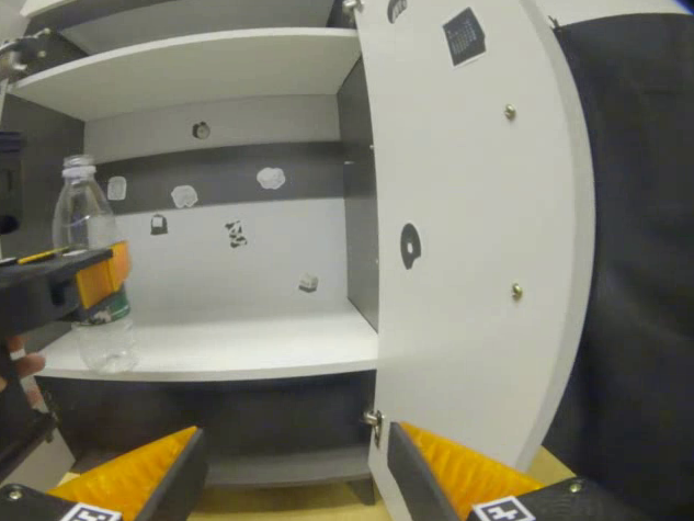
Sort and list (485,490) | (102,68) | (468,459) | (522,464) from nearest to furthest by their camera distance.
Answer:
(485,490)
(468,459)
(522,464)
(102,68)

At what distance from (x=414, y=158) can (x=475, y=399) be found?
20.6cm

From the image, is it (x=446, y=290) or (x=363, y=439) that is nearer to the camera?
(x=446, y=290)

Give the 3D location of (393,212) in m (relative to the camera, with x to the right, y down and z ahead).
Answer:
(0.045, -0.053, 0.333)

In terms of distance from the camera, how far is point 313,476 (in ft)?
1.331

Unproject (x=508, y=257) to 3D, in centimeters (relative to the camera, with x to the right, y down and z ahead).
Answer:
(8.5, -0.3, 17.0)

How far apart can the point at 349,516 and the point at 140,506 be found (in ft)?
1.811

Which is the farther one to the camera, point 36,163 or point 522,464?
point 36,163

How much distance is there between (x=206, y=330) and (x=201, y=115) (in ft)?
1.446

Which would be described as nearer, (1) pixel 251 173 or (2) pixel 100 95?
(2) pixel 100 95

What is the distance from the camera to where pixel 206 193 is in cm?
57.8

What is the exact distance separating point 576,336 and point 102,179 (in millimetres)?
711

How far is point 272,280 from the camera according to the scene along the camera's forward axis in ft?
2.058

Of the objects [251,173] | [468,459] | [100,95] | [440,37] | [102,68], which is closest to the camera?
[468,459]

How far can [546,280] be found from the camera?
14.1 centimetres

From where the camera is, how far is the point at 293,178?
615 millimetres

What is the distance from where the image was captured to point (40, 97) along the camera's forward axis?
31.3 centimetres

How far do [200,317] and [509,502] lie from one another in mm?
551

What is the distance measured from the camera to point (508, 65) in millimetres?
136

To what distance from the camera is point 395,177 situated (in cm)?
31.9

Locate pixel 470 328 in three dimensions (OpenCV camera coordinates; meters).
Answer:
(0.080, 0.047, 0.210)

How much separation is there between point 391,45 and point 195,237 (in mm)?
483

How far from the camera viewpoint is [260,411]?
554 millimetres
